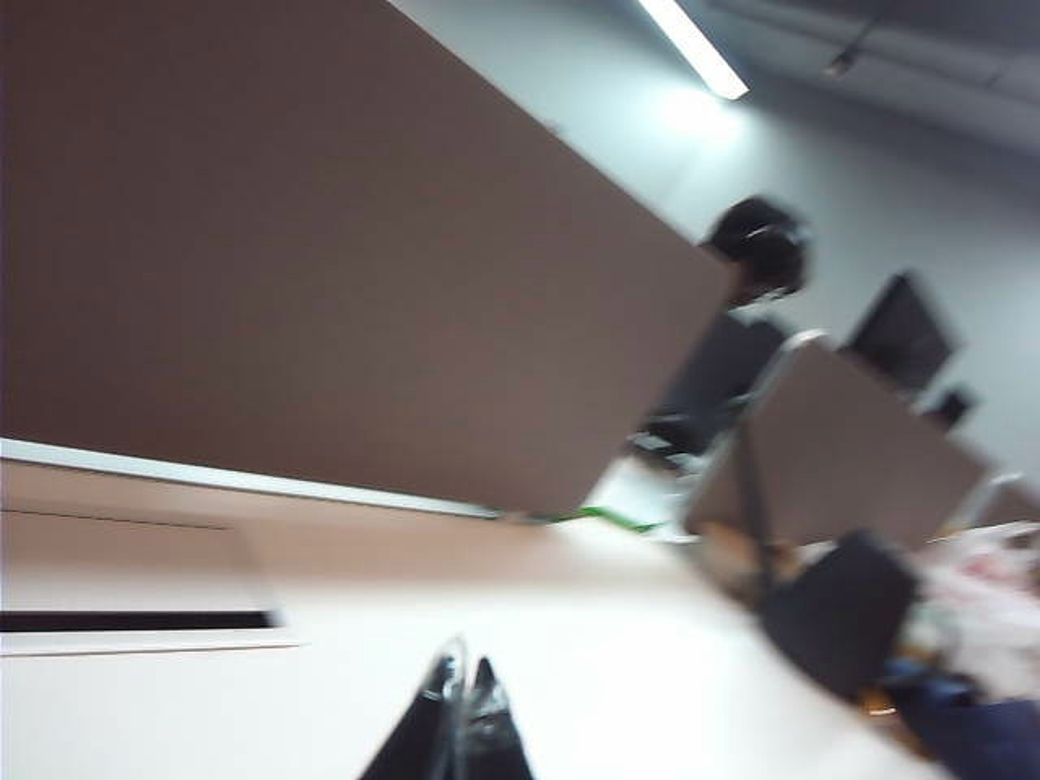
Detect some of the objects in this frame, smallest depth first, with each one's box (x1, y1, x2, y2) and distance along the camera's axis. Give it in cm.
brown partition panel: [3, 0, 728, 510]; 45.9 cm
black office chair: [760, 530, 916, 700]; 83.3 cm
brown partition panel: [686, 338, 986, 548]; 110.5 cm
black monitor: [845, 271, 959, 395]; 149.4 cm
fluorescent ceiling light: [639, 0, 749, 99]; 363.0 cm

